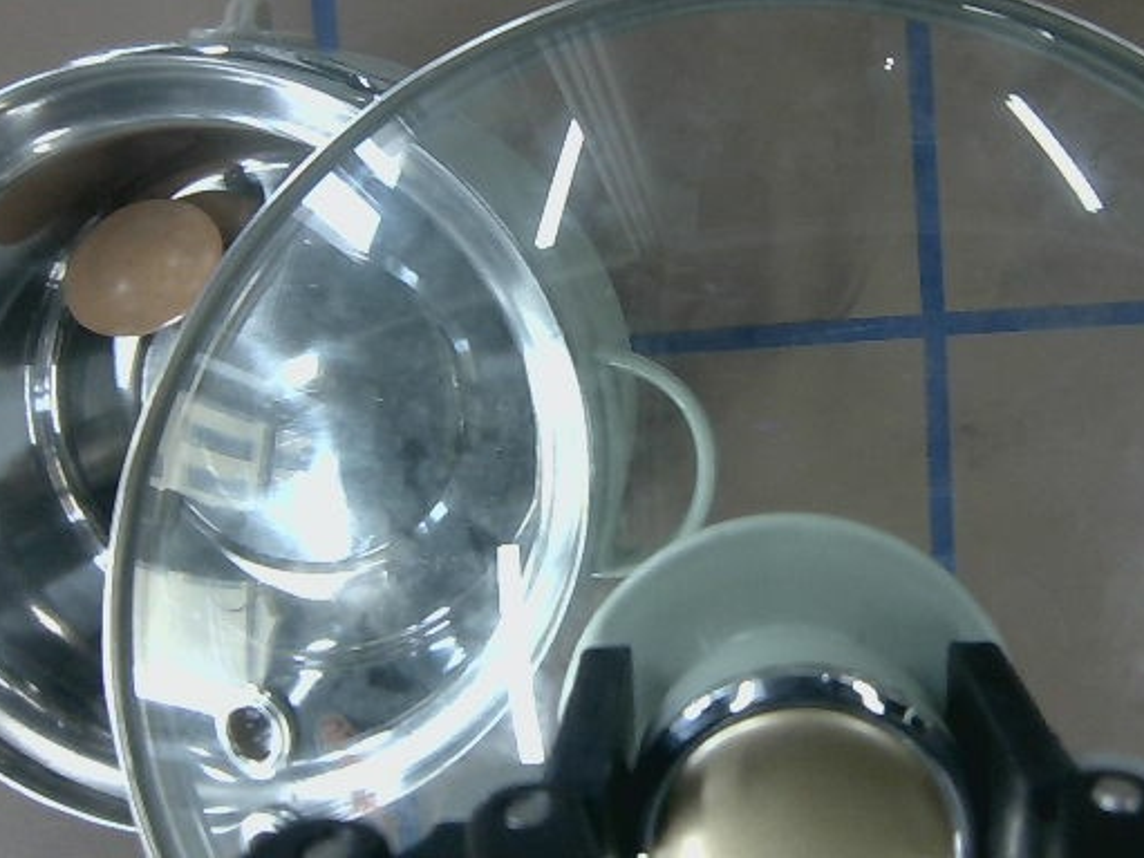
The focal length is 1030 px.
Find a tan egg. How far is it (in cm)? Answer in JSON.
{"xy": [146, 263], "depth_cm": 36.1}
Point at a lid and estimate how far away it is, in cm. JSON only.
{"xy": [990, 299], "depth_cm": 43.5}
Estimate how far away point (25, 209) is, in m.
0.328
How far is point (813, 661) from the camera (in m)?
0.135
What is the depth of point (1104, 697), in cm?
45.3
